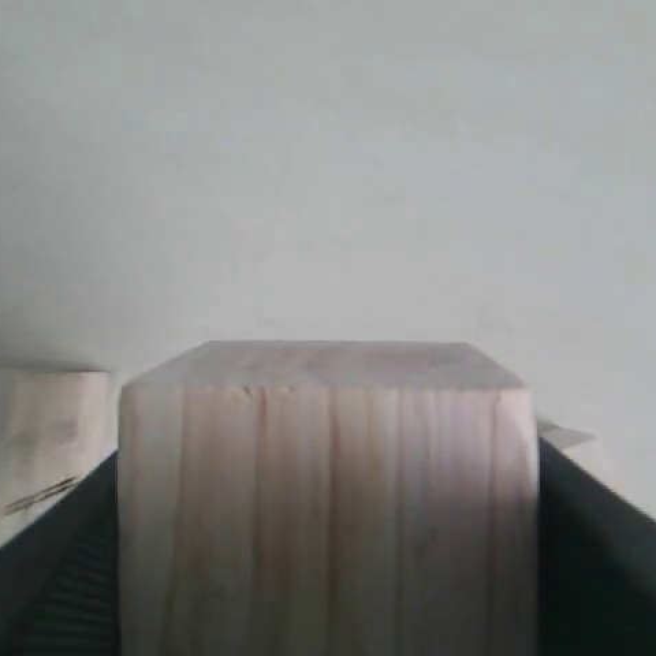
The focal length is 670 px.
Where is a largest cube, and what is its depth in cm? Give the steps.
Pixel: (328, 499)
Endpoints: (119, 499), (536, 499)
Span in pixels = 536 − 119 = 417 px
True span ≈ 5.7 cm
Distance from the camera = focal length × true span ÷ span in pixels = 670 × 5.7 ÷ 417 = 9.2 cm
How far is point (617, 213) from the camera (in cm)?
26.0
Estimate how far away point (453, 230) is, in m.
0.264
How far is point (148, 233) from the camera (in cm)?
27.1
